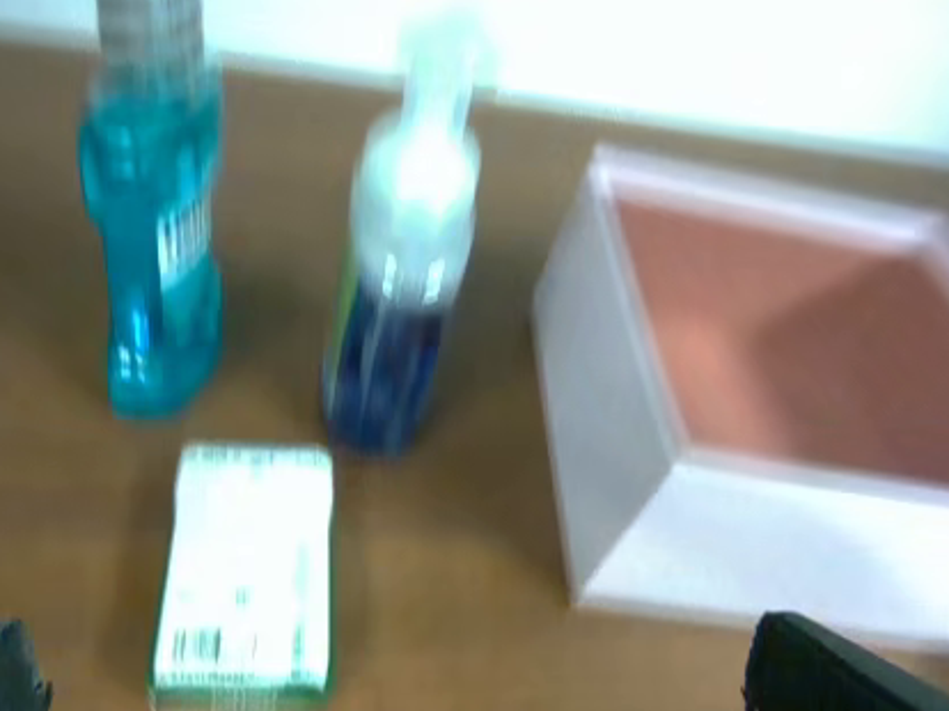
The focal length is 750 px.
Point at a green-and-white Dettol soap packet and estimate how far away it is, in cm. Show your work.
Location: (241, 652)
Endpoints: (167, 575), (330, 581)
Size in the image = √((330 − 167)² + (581 − 575)²) = 163 px
True size ≈ 5.3 cm
Depth = focal length × true size ÷ size in the image = 750 × 5.3 ÷ 163 = 24.4 cm
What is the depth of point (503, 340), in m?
0.40
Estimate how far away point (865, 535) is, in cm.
24.8
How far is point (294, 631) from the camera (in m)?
0.23
